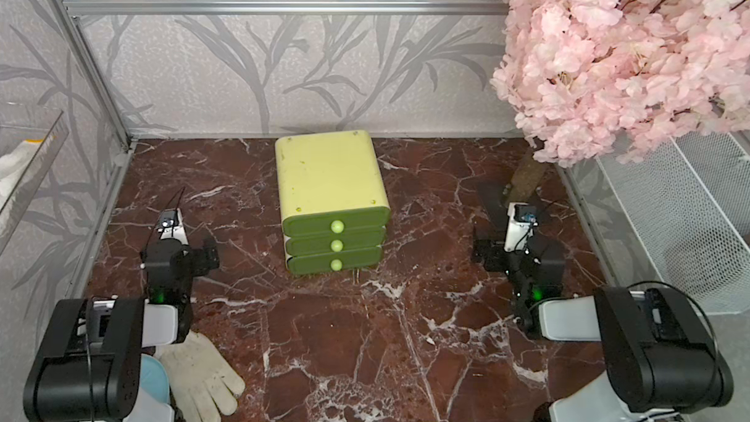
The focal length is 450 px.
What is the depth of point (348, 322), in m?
0.913
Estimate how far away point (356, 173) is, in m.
0.862
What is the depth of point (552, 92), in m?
0.627
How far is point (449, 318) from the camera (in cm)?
91.6
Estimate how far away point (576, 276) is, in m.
0.976
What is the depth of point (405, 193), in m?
1.117
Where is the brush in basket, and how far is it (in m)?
(700, 267), 0.872 m
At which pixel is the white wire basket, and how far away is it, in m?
(708, 217), 0.645 m
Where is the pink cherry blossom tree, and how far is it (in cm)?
(613, 47), 68.1 cm
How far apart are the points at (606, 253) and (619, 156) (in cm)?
38.1
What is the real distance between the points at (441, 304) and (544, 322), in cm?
26.8
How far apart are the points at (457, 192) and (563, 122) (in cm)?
43.8
